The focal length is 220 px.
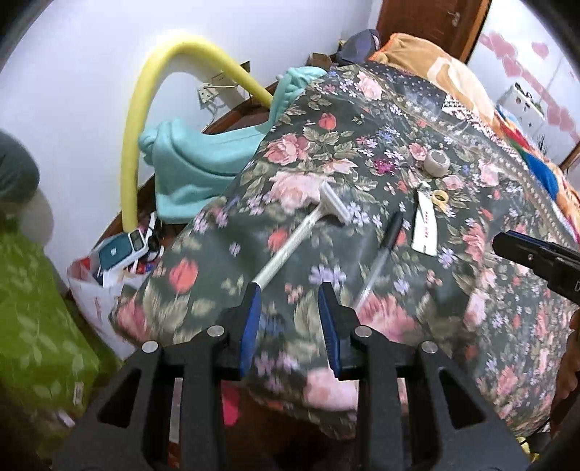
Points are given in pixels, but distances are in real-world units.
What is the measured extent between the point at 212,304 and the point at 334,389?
0.111m

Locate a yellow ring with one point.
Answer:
(440, 199)

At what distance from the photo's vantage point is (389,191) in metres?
0.217

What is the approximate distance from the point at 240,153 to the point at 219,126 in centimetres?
42.3

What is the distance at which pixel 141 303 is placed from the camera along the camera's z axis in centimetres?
15.1

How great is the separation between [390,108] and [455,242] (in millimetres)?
245

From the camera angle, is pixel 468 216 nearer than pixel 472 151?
Yes

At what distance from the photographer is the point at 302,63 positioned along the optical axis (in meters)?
1.172

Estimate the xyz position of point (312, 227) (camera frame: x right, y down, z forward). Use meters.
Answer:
(0.018, -0.005, 0.190)

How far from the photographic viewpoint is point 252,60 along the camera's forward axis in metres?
0.800

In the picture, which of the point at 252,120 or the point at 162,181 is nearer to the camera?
the point at 162,181

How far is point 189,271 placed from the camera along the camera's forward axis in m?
0.170

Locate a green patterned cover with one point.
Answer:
(39, 326)

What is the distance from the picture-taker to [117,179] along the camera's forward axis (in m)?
0.565

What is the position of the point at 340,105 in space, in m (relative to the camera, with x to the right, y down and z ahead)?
(0.069, -0.176, 0.265)

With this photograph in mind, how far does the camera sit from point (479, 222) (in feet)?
0.669

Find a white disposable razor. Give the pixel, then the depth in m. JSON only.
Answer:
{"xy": [301, 235], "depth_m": 0.185}

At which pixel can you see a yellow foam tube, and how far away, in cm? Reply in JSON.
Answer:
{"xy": [136, 118], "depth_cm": 47.7}

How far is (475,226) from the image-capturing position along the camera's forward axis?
0.200 m

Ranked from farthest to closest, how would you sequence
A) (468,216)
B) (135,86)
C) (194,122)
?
(194,122)
(135,86)
(468,216)

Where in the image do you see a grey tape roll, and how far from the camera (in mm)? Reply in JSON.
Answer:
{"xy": [437, 159], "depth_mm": 255}

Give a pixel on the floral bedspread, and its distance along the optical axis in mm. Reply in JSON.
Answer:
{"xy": [362, 152], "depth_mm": 238}

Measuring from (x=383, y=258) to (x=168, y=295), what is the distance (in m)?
0.188
